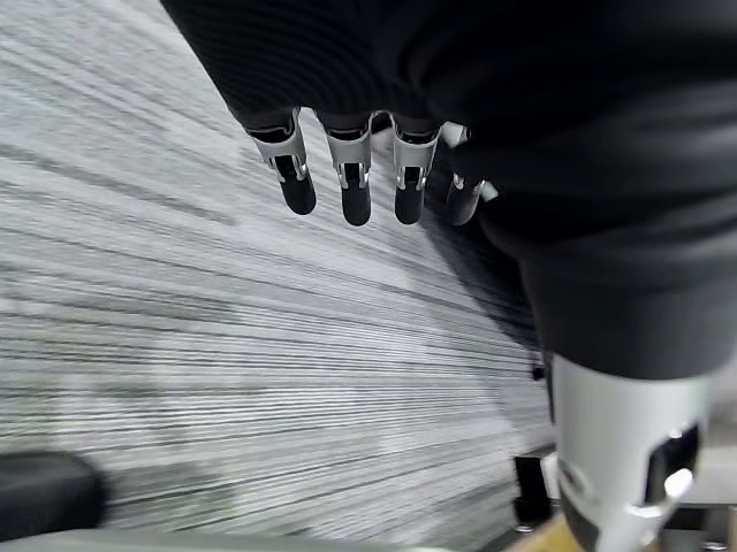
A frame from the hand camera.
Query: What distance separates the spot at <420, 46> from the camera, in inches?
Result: 2.2
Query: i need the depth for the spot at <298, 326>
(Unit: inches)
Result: 19.9
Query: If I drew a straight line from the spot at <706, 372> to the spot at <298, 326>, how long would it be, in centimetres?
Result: 47.6
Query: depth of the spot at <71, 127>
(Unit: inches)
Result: 14.6
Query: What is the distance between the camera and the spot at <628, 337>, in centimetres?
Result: 6.1
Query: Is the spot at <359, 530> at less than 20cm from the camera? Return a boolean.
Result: False
